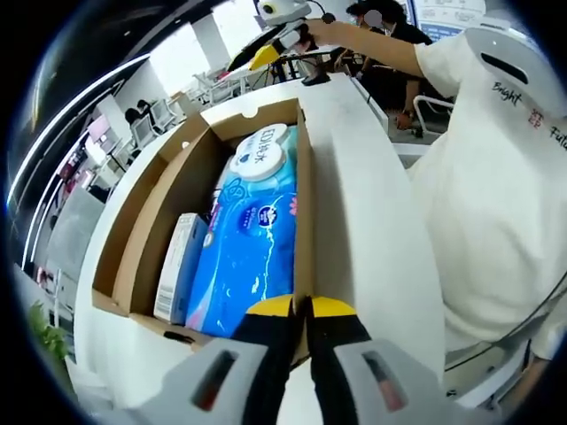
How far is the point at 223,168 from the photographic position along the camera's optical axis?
0.898ft

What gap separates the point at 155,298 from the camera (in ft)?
0.427

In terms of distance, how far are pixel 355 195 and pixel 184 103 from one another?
444.6 centimetres

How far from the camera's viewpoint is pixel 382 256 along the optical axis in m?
0.175

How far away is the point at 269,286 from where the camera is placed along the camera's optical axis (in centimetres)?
12.3

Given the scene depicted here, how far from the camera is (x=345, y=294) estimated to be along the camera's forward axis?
16.3cm

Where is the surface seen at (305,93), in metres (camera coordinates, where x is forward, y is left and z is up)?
(0.483, -0.025, 0.372)

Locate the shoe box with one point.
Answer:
(133,240)

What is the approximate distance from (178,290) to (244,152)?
0.176 m

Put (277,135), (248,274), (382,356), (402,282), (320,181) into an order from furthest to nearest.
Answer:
(320,181)
(277,135)
(402,282)
(248,274)
(382,356)

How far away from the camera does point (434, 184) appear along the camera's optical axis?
0.195 m

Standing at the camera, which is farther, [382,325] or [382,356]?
[382,325]

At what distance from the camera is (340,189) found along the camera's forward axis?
0.237 meters

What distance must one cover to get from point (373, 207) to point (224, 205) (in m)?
0.168

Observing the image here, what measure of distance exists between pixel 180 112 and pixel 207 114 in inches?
145.97

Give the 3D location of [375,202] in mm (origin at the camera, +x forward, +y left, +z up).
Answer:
(213, -95, 15)

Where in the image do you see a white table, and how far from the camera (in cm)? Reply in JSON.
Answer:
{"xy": [372, 230], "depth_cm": 19.4}

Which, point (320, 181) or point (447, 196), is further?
point (320, 181)

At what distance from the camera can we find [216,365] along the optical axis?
0.146 ft
